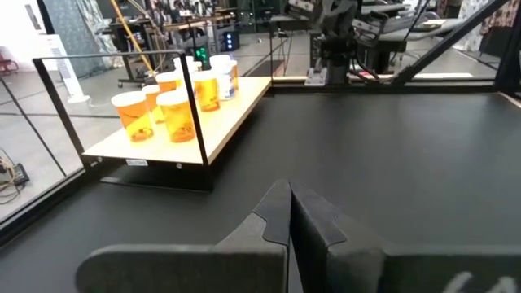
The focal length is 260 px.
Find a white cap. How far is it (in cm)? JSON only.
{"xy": [129, 98], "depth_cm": 38.8}
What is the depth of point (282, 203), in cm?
8.2
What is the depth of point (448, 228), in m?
0.267
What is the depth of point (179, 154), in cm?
35.8
